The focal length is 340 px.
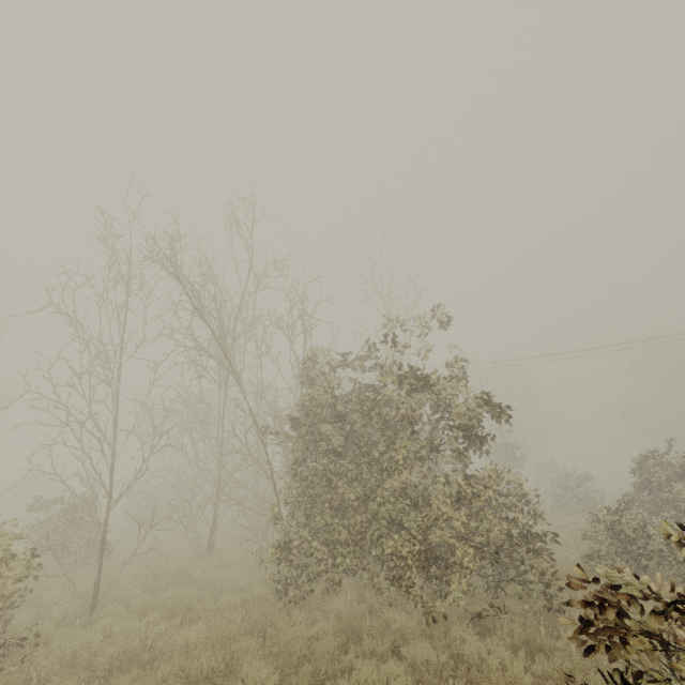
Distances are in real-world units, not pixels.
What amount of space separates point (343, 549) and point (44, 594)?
9045 millimetres

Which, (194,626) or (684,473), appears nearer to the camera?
(194,626)

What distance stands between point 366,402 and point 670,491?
11.1 metres

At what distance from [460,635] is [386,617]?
1.35 meters

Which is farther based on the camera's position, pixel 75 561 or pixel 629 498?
pixel 629 498

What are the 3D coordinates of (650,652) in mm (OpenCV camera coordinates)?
(2106, 2120, 2344)

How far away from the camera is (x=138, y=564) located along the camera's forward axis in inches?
458

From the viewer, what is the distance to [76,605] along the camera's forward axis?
785cm

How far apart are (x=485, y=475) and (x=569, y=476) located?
16.8 m

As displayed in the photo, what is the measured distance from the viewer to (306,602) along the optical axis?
320 inches

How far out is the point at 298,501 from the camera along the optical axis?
8.34 m

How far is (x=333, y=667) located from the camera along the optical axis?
5613mm

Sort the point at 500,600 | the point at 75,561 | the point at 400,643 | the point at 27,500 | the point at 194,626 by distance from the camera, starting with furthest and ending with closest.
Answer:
the point at 27,500, the point at 75,561, the point at 500,600, the point at 194,626, the point at 400,643

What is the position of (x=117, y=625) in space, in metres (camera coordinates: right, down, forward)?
(-4.59, 5.77, 6.98)

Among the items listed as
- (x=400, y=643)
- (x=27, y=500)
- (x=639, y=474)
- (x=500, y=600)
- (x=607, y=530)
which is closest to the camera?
(x=400, y=643)

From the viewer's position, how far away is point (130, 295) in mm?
11211

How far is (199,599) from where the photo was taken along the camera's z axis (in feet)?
28.7

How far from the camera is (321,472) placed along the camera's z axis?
7777mm

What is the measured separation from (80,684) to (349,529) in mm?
4824

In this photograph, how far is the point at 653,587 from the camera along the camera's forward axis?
307 centimetres

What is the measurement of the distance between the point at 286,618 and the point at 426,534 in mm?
3287

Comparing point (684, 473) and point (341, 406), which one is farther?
point (684, 473)
